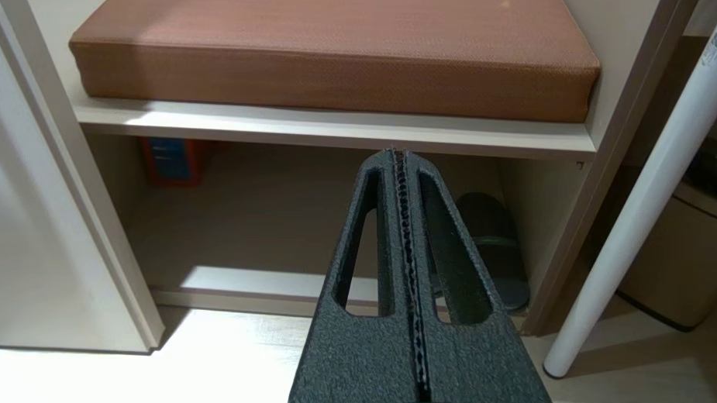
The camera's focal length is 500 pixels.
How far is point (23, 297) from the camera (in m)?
0.757
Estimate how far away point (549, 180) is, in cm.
77.6
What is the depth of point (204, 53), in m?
0.635
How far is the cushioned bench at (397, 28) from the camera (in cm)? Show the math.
Actual size ≈ 65.8 cm
Opposite edges: (95, 12), (585, 39)
Apparent size = √((585 − 95)² + (39 − 12)²) = 491 px
Distance = focal length × actual size ÷ apparent size = 500 × 65.8 ÷ 491 = 67.0 cm
